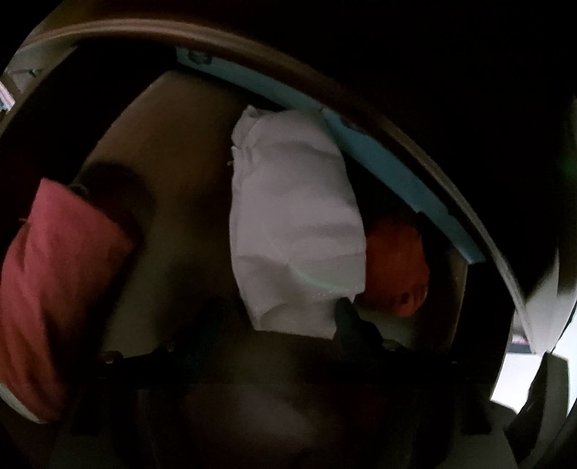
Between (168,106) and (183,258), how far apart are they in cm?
8.7

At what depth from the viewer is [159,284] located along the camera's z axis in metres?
0.087

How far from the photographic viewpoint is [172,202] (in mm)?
91

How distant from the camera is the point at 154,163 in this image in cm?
8.9

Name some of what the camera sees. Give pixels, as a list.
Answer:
- white underwear (292, 224)
- drawer (397, 173)

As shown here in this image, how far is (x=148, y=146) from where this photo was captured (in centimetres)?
8.9

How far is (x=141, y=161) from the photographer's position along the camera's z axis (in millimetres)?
87

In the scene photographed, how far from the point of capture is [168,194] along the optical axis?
3.57 inches

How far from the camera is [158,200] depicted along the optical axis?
0.292 feet

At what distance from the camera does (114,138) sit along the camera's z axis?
8.3 cm

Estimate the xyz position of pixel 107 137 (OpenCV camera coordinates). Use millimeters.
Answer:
(-96, -60, 82)

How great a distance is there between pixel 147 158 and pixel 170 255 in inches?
1.99

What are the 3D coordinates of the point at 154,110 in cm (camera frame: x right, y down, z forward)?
(-7.2, -7.7, 9.1)
